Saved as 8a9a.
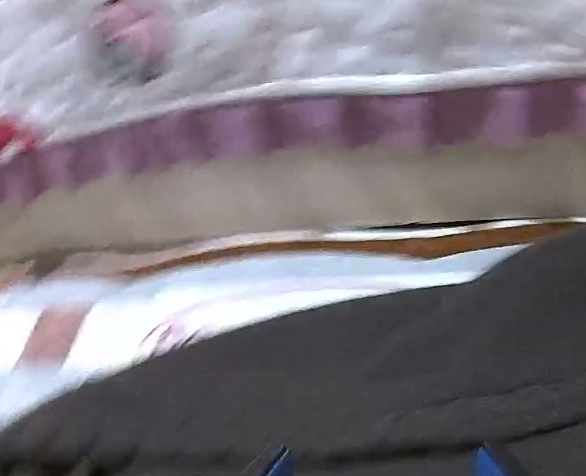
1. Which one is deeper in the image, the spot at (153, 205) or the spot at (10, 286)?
spot at (10, 286)
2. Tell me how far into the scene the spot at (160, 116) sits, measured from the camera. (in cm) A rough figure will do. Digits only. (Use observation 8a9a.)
44
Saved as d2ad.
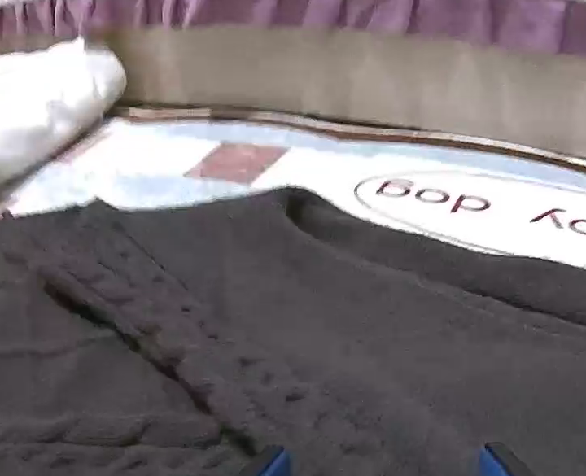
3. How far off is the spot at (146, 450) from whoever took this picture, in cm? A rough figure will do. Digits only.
24
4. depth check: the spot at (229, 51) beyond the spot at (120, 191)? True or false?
True.
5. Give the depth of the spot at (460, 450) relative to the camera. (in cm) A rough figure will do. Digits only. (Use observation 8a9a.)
30
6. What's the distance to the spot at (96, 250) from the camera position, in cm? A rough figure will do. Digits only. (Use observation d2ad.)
37
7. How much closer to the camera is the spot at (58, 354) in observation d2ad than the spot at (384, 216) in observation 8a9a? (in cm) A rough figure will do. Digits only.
15
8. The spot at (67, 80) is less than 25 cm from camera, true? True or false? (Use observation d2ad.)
False.
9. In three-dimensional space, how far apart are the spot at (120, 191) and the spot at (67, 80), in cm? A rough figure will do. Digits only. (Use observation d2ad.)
19
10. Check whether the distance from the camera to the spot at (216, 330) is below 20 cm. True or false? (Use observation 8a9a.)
False.
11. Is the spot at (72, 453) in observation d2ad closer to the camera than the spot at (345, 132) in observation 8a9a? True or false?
True.
